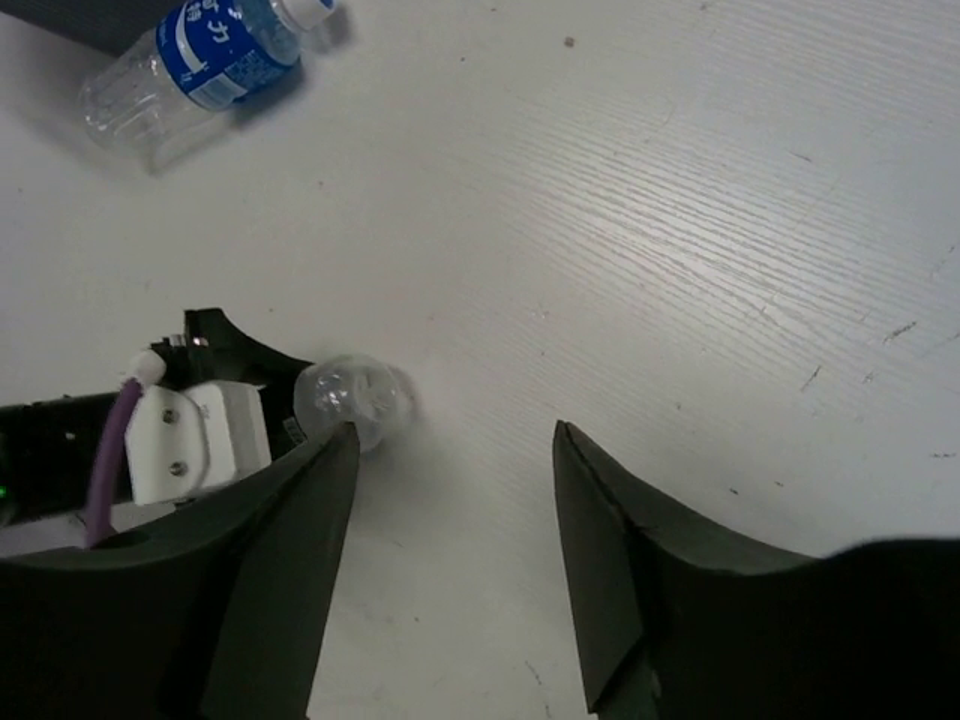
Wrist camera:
The left/right gap between the gripper fingers and the blue-labelled bottle @ (212,51) measures 16.8 cm to the left.
Looking down the gripper's axis, the fingertips are behind the blue-labelled bottle @ (212,51) by 31.2 cm.
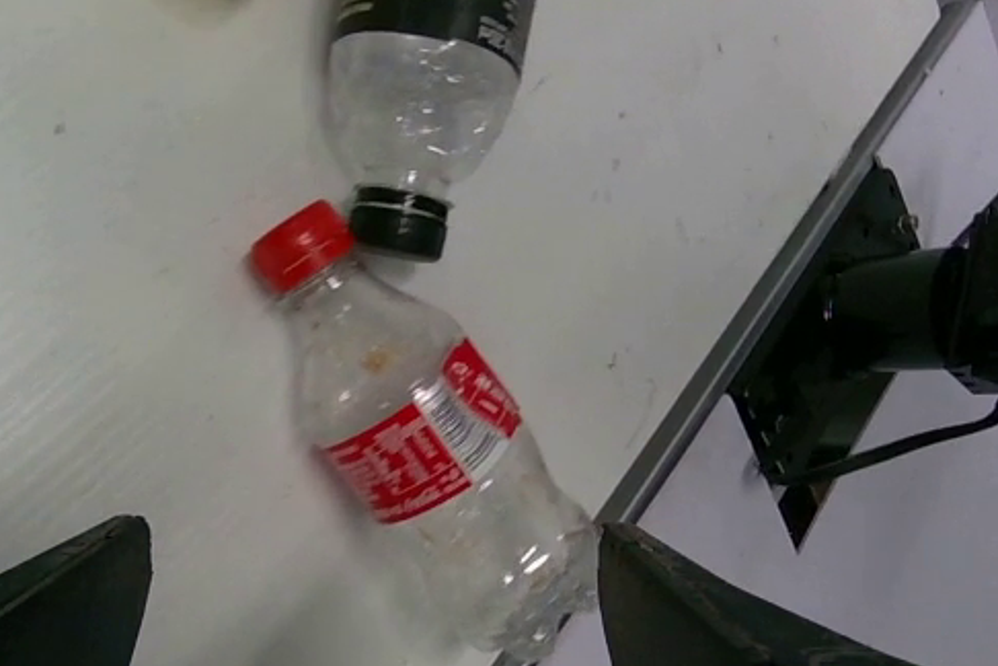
The left/right gap between the gripper fingers and the red-labelled bottle @ (428,449) measures 1.3 cm to the right.
Looking down the gripper's axis, the fingertips are behind the black-labelled bottle @ (436,48) by 15.1 cm.
